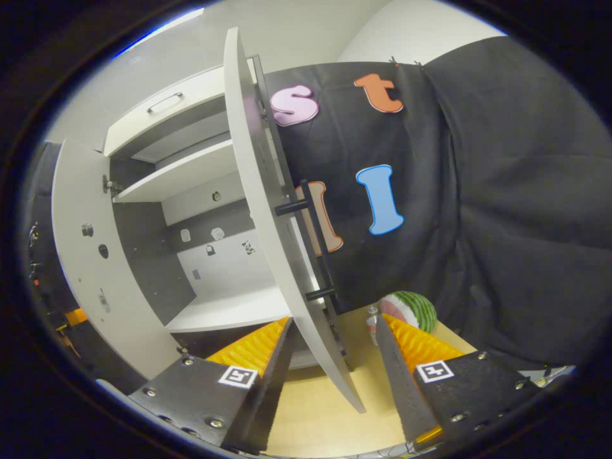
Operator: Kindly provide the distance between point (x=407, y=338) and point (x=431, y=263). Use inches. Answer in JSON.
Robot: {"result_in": 29.5}
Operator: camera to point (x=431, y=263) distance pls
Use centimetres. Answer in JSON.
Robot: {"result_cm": 69.4}
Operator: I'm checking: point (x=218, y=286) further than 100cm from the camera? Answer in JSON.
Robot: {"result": false}
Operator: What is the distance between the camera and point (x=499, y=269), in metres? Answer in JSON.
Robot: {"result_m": 0.446}
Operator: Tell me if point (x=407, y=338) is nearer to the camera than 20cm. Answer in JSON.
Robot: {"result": true}
